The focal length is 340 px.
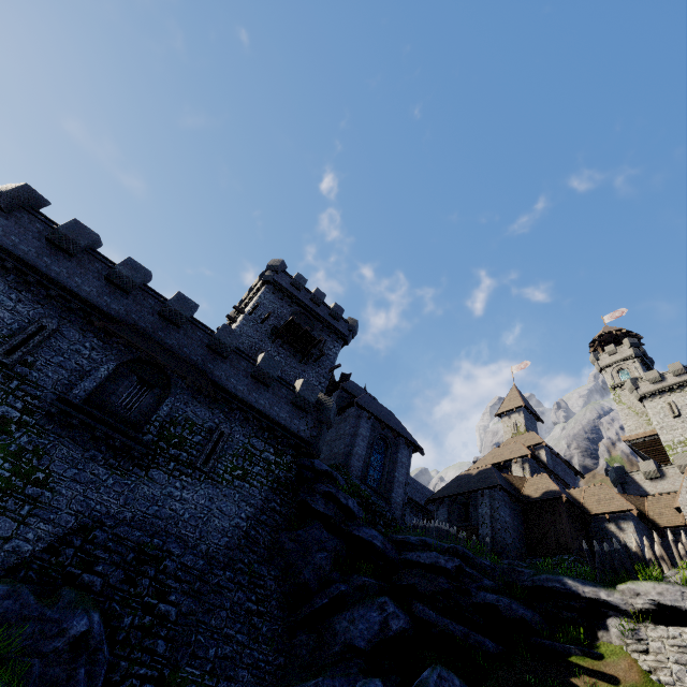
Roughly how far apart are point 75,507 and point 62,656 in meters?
4.99

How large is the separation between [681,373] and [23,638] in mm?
62823

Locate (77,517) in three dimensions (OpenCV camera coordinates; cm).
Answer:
(-1024, 672, 1324)

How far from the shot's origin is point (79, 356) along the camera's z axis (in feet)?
51.9

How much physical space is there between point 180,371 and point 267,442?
20.3 feet

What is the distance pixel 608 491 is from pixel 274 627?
2597 cm

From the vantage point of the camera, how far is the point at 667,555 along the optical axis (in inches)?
666

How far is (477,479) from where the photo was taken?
28.3 meters

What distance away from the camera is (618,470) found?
38.5 meters

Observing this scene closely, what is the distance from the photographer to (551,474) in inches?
1260

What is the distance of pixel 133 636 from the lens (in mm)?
12141

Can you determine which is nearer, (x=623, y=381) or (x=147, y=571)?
(x=147, y=571)

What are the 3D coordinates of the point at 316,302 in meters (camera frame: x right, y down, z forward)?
(-2.82, -4.26, 35.38)

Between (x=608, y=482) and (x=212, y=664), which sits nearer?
(x=212, y=664)

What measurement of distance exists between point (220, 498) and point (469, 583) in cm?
1261

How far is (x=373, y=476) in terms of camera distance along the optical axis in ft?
76.8

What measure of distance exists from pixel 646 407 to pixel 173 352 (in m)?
57.0

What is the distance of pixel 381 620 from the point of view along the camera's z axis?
14.5 metres

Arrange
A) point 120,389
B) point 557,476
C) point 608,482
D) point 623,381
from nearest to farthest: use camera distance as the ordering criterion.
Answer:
point 120,389 < point 557,476 < point 623,381 < point 608,482

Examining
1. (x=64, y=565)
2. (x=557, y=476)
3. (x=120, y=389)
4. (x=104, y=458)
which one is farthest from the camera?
(x=557, y=476)

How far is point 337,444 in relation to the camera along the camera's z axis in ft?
77.5

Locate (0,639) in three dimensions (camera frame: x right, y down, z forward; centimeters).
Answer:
(-915, 789, 916)

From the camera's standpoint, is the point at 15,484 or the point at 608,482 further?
the point at 608,482
